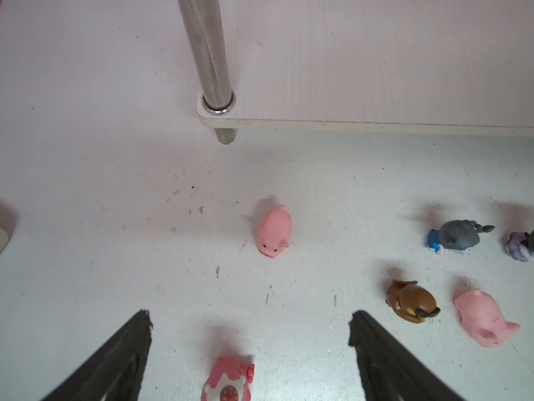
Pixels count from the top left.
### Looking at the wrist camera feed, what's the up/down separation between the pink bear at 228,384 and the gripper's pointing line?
0.114 m down

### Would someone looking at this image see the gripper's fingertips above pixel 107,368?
yes

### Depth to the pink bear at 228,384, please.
0.178 m

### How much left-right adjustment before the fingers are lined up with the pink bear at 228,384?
0.017 m left

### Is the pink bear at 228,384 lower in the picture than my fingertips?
yes

